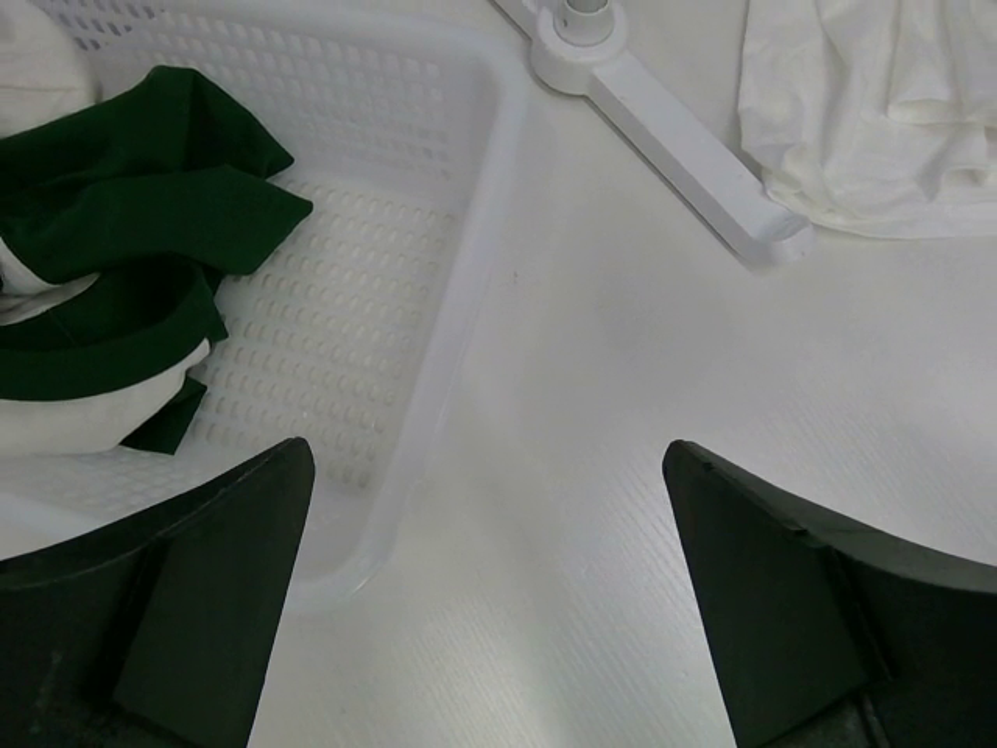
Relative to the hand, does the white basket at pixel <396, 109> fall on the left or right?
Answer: left
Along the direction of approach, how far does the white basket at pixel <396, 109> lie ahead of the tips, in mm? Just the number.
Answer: 235
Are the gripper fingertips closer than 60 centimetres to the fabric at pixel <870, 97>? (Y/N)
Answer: Y.
